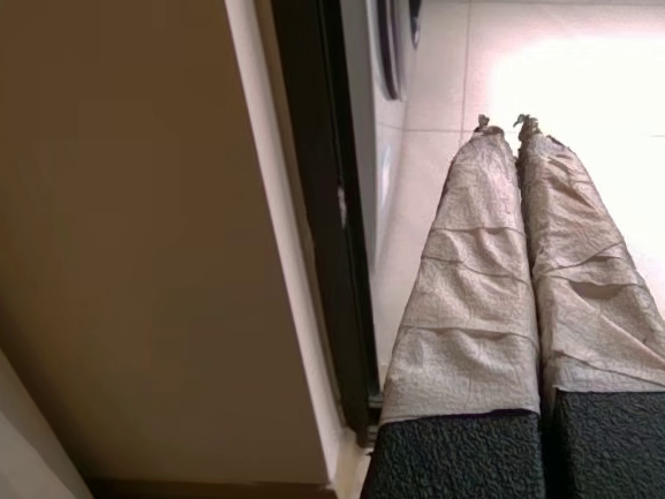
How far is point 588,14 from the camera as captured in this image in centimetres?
180.6

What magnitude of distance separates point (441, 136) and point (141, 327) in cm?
97.0

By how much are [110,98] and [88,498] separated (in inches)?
18.83

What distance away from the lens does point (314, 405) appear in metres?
0.78

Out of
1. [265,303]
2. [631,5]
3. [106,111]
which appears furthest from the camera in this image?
[631,5]

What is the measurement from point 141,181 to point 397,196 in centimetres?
88.3

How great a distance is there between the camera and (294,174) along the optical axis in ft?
2.22

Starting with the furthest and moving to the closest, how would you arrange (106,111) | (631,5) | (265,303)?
(631,5) > (265,303) > (106,111)

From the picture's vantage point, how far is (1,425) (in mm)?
658

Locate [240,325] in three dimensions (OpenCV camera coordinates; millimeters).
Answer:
(-79, 67, 692)

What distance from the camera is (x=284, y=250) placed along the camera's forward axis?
647 millimetres

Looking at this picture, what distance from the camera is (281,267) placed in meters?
0.64

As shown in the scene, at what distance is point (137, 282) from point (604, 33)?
1.47 metres

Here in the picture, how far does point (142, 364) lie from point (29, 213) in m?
0.20

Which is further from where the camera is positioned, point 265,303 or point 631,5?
point 631,5

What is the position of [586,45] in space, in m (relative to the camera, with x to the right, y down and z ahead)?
(0.611, -0.492, 1.711)

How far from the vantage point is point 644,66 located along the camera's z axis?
5.357 ft

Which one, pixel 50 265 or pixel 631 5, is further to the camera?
pixel 631 5

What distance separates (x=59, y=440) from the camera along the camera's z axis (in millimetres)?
845

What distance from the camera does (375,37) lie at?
3.027 ft

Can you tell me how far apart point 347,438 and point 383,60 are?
491 millimetres

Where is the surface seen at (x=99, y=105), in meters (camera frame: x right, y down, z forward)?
(-0.155, -0.098, 0.529)

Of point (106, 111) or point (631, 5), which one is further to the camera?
point (631, 5)
